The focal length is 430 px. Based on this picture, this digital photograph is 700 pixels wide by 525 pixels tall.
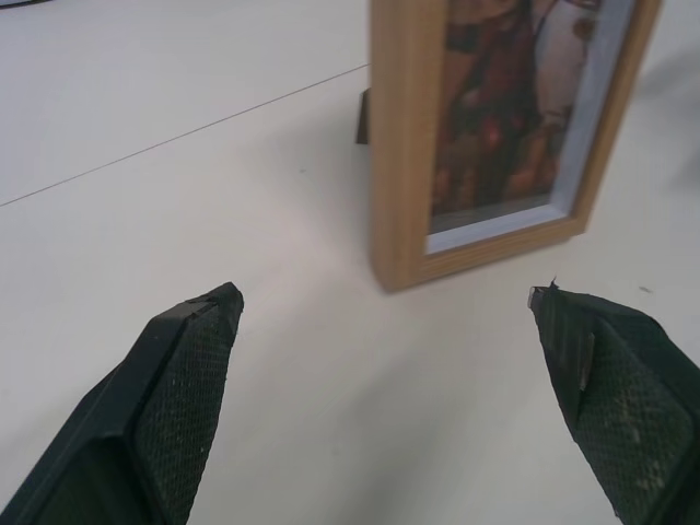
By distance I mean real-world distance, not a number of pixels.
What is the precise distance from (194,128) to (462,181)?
173 millimetres

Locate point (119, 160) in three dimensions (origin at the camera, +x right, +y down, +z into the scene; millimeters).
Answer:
(-131, -59, 244)

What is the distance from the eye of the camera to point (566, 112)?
7.28 inches

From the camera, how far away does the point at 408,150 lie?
156 mm

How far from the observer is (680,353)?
6.7 centimetres

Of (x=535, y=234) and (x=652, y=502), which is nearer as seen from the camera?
(x=652, y=502)

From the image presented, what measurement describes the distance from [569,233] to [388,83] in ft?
0.416

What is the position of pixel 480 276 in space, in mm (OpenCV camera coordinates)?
(62, 6, 206)

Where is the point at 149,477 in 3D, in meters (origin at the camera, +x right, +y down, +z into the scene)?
(-0.029, 0.031, 0.061)

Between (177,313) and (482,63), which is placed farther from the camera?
(482,63)

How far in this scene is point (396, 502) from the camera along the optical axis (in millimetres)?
140

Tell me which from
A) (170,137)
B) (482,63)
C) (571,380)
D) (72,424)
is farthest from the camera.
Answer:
(170,137)

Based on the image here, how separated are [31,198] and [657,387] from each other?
275mm

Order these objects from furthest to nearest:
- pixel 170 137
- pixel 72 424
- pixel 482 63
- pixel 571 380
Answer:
pixel 170 137 > pixel 482 63 > pixel 571 380 > pixel 72 424

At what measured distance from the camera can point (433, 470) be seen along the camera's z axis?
0.146 metres

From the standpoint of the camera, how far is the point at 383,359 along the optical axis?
0.576ft

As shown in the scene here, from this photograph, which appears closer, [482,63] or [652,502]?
[652,502]

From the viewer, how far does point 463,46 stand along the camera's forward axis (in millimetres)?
147

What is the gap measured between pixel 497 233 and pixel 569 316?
118 mm

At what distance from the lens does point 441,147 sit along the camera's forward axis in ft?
0.548

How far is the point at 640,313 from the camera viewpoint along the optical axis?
0.252ft

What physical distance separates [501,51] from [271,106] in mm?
160
